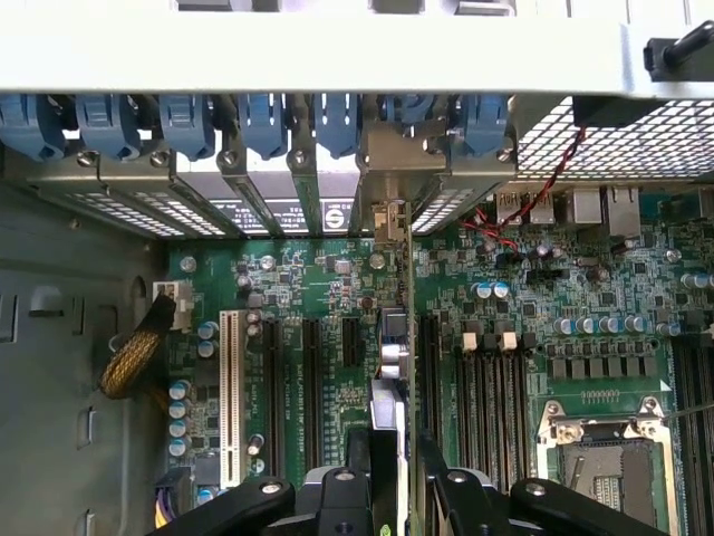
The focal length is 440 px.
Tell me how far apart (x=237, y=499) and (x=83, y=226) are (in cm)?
12.9

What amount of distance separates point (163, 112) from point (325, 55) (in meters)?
0.050

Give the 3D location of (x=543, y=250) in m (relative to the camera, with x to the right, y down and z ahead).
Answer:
(0.100, -0.012, 0.234)

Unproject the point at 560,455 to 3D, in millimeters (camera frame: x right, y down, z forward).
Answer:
(110, 98, 233)

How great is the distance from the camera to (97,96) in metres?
0.109

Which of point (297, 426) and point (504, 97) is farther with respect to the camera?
point (297, 426)

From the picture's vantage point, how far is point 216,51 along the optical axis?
0.086 m

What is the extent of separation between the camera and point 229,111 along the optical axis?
4.82 inches

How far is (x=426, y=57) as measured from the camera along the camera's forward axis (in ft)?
0.292

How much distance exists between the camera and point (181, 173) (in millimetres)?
129

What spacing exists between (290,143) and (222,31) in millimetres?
42

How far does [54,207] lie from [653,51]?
177 millimetres

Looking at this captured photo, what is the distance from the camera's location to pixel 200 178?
0.133 meters

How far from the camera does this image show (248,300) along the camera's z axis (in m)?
0.234

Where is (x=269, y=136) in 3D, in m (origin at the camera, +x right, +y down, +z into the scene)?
(-0.023, -0.036, 0.117)

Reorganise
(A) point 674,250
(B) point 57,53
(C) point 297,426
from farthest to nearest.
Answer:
(A) point 674,250 → (C) point 297,426 → (B) point 57,53

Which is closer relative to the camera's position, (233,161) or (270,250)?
(233,161)

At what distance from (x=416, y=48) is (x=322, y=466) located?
0.663 ft

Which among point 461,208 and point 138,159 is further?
point 461,208

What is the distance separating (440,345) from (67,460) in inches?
6.67

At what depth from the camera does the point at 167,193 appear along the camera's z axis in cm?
14.1

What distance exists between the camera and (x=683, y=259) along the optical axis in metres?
0.250

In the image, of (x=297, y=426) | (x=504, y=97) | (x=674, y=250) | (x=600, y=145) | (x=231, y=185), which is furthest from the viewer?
(x=674, y=250)
